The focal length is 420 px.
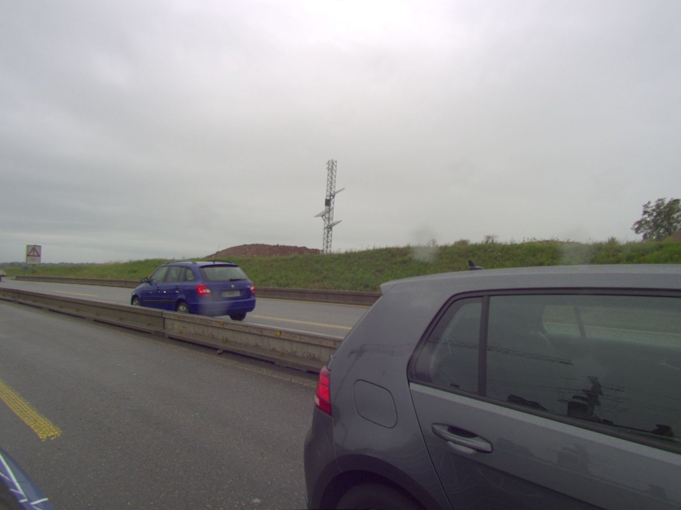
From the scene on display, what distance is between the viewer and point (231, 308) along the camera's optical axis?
8.34m

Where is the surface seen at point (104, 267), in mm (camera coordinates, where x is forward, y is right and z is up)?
(52601, -29363, -1520)

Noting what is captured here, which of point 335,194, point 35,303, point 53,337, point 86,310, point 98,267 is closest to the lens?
point 53,337

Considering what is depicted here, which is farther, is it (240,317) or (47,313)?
(47,313)

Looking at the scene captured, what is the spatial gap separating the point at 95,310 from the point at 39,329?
1.61 m

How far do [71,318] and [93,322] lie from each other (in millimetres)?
1659

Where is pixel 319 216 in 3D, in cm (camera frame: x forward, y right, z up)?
(4379, -228, 390)

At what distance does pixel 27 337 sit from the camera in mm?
8511

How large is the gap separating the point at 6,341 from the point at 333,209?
36352 mm

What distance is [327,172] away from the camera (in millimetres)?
43790

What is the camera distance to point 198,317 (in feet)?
29.9

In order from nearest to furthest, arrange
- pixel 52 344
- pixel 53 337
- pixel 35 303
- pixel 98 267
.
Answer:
pixel 52 344 → pixel 53 337 → pixel 35 303 → pixel 98 267

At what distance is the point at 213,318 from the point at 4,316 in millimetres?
7634

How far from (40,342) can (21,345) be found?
30 centimetres

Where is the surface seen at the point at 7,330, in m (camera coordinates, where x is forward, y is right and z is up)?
(9.40, -7.40, -1.63)

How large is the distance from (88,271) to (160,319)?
53.8 metres

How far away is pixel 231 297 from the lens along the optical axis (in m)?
8.36

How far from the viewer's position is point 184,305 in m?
9.52

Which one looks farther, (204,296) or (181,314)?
(181,314)

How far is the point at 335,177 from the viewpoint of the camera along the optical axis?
43.8 metres

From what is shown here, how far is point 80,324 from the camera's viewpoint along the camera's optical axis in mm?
10343

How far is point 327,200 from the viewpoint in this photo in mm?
43628
